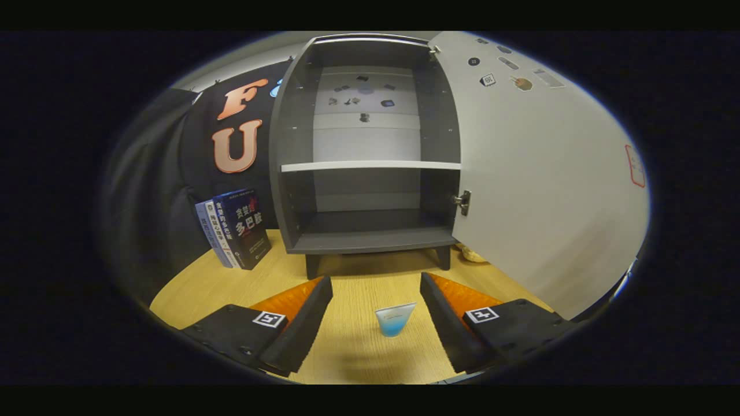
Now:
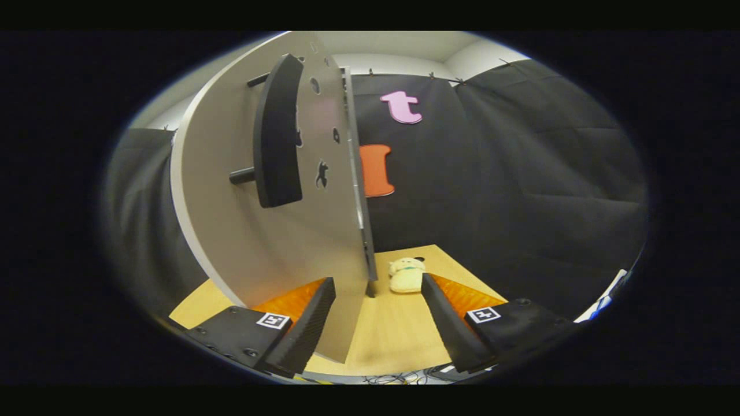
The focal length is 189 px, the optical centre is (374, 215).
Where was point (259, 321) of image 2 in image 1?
on the gripper
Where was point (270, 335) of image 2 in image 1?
on the gripper
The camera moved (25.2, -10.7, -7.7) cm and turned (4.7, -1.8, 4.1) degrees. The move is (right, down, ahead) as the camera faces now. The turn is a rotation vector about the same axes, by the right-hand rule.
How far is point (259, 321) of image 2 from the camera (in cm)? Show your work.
Match in image 1: it moves with the camera, so can't triangulate
Depth by eye ≈ 6.3 cm
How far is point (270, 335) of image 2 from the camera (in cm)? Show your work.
Match in image 1: it moves with the camera, so can't triangulate
Depth by eye ≈ 5.4 cm
